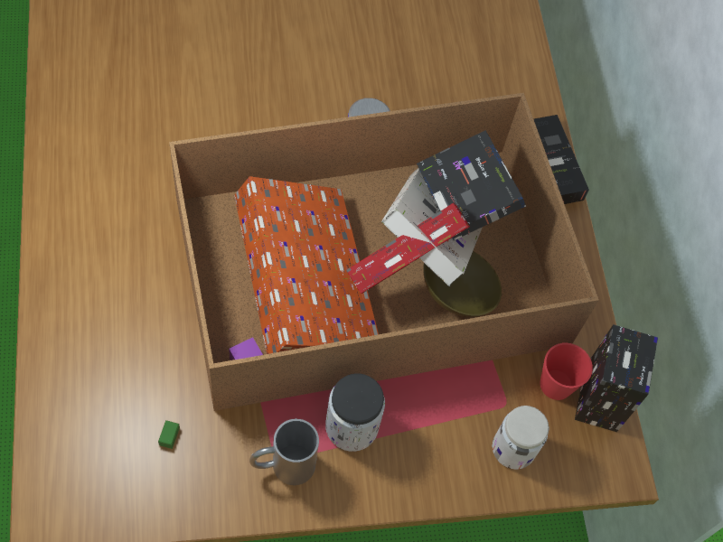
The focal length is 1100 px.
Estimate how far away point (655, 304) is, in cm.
208.9
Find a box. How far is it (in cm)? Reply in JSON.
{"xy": [302, 264], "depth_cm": 174.6}
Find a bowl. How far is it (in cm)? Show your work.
Pixel: (467, 289)
Edge pixels: (431, 294), (498, 278)
Apparent size = sqrt((498 - 431)**2 + (294 - 278)**2) = 69 px
Physical size ~ 12.0 cm
Distance from the camera = focal length * physical size / apparent size = 1100 * 12.0 / 69 = 191.3 cm
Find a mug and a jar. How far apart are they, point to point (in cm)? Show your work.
Mug: at (292, 446), depth ~ 170.8 cm
Jar: at (521, 437), depth ~ 163.7 cm
Difference in the image plane ~ 34.6 cm
Depth difference = 170.8 - 163.7 = 7.1 cm
Straight-line distance = sqrt(difference in the image plane**2 + depth difference**2) = sqrt(34.6**2 + 7.1**2) = 35.3 cm
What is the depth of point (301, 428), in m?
1.641
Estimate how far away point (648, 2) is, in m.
2.036
